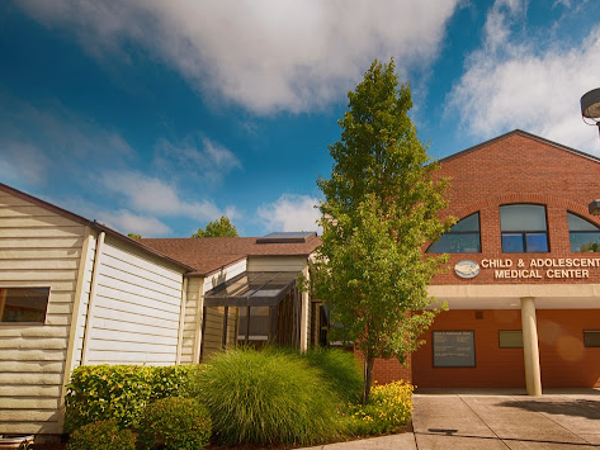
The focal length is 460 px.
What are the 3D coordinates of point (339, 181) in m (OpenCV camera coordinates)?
(1.10, -1.14, 12.06)

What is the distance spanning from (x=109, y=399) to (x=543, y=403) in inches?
432

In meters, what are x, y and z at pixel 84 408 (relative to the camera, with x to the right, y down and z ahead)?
(-3.38, 2.95, 8.09)

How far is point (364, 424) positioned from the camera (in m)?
8.86

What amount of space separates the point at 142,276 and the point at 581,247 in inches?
535

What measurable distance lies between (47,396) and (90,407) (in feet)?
3.34

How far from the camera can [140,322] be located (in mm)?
10965

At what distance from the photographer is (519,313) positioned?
1737 centimetres

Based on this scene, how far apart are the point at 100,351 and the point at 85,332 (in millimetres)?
654

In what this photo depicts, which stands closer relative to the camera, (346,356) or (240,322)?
(346,356)

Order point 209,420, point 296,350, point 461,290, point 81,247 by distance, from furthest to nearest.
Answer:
1. point 461,290
2. point 296,350
3. point 81,247
4. point 209,420

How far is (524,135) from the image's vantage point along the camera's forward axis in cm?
1565

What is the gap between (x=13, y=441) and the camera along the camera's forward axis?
26.5ft

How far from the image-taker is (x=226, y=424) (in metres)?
7.97

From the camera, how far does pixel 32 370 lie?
8.64 meters

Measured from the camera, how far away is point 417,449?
764 centimetres

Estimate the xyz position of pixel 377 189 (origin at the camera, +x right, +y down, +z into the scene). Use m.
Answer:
(2.04, -0.92, 11.67)

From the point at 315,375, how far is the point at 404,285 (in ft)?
8.52

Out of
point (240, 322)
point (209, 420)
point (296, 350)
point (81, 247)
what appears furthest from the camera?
point (240, 322)

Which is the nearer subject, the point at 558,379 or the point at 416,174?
the point at 416,174

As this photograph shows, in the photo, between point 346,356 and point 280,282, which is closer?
point 346,356

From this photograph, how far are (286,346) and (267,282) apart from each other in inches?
158

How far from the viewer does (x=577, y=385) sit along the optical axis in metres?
16.7
